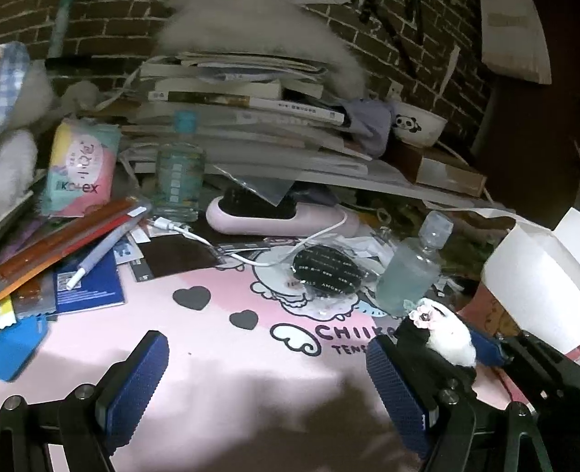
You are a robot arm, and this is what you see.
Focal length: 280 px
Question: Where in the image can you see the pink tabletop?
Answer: [219, 383]

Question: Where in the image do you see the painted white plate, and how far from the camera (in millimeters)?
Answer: I don't see any painted white plate in this image.

